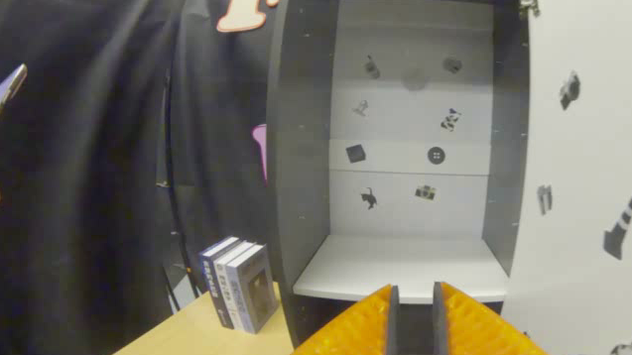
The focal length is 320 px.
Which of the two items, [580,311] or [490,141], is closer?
[580,311]

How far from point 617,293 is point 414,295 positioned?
0.30 m

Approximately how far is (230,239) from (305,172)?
1.318ft

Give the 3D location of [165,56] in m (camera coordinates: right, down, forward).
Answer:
(-0.497, -0.401, 0.866)

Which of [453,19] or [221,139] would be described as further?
[221,139]

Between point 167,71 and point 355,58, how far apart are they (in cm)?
61.7

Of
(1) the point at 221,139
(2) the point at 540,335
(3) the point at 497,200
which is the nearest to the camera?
(2) the point at 540,335

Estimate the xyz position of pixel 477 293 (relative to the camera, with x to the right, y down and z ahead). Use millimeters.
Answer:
(225, 203, 410)

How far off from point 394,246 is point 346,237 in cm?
10.7

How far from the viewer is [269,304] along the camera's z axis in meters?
0.81

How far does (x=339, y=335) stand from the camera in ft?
0.34

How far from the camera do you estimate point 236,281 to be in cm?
69.8

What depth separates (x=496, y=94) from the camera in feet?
1.79

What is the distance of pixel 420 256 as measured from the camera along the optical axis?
22.26 inches

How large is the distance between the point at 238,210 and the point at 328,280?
0.52 metres

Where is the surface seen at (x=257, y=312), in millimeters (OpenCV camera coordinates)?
(-170, 384, 753)

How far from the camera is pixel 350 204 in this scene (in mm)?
705

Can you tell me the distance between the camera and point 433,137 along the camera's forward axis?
63.6 centimetres

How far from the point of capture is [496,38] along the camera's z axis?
521 millimetres

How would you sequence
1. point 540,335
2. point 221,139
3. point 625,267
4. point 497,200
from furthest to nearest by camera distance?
point 221,139 → point 497,200 → point 540,335 → point 625,267

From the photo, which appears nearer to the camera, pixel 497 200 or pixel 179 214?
pixel 497 200

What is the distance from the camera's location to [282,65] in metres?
0.41

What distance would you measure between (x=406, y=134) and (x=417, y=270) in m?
0.32
